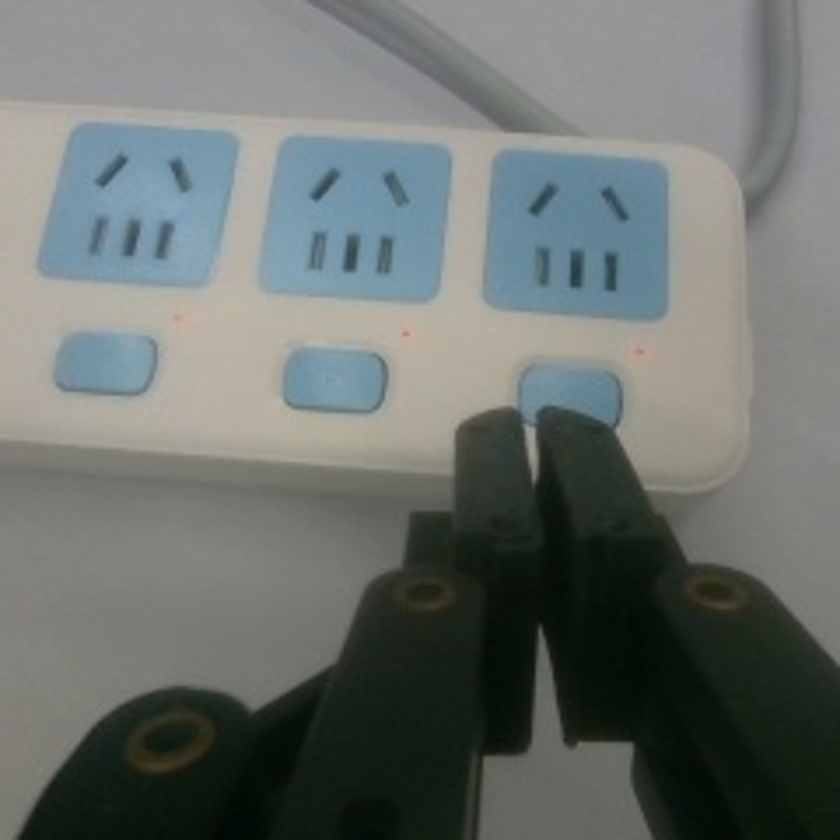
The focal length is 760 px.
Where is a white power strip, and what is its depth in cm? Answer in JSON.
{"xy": [197, 295], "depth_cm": 14.2}
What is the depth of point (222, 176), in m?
0.149
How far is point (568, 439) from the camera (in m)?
0.093
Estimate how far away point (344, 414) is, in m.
0.136
